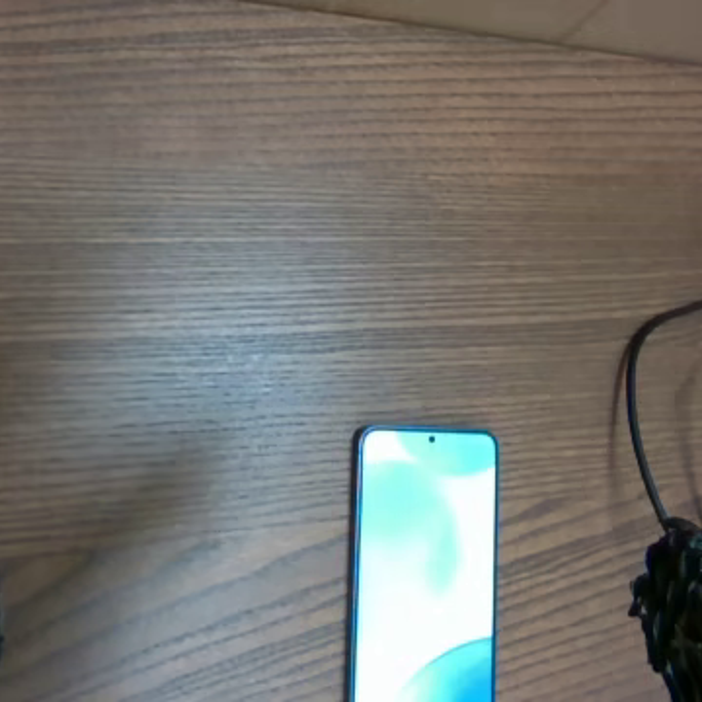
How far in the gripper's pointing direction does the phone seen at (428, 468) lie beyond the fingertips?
About 0.181 meters.
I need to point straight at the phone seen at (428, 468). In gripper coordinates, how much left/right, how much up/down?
Right 0.061 meters, then down 0.114 meters.
